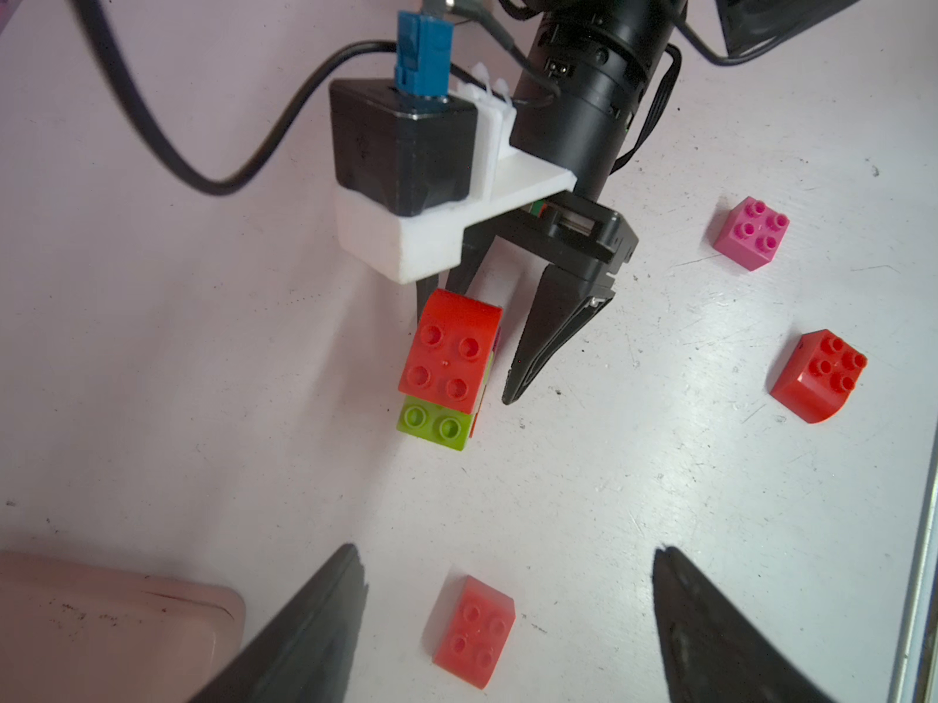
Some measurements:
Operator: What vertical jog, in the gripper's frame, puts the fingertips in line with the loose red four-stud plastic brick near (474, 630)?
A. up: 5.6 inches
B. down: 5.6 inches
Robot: B
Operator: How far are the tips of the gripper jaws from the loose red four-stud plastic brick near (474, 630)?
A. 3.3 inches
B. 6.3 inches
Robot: B
